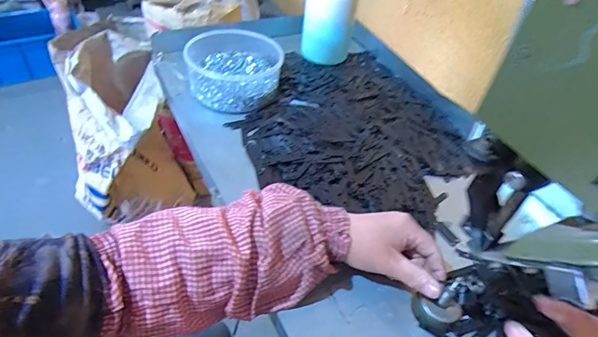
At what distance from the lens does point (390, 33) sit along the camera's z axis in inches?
73.15

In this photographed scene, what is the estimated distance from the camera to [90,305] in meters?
0.316

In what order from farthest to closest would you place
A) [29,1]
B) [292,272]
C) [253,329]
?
1. [29,1]
2. [253,329]
3. [292,272]

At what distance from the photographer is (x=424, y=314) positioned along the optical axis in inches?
16.15

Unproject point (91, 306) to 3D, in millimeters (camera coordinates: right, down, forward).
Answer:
(-163, 108, 317)

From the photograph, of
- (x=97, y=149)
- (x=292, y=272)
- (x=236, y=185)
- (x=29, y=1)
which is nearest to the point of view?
(x=292, y=272)

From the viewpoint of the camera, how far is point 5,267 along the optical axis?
280 millimetres

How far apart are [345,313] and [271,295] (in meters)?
0.078

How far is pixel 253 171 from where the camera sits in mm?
534

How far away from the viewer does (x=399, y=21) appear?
1.802 m

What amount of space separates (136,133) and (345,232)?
83.4 centimetres

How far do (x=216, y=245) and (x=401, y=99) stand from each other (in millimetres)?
438

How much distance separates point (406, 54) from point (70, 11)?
1684 mm

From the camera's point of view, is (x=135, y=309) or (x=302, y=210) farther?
(x=302, y=210)

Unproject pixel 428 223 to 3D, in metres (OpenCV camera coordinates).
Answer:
(0.161, 0.068, 0.503)

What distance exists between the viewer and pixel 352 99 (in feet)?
2.172

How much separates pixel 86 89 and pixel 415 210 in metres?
0.897

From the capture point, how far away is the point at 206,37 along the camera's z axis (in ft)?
2.189

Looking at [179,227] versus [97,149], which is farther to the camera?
[97,149]

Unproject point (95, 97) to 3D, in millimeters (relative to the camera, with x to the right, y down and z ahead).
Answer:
(-526, -185, 1048)

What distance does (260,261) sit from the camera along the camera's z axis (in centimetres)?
37.7

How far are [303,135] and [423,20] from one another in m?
1.365

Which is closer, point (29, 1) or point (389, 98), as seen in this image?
point (389, 98)
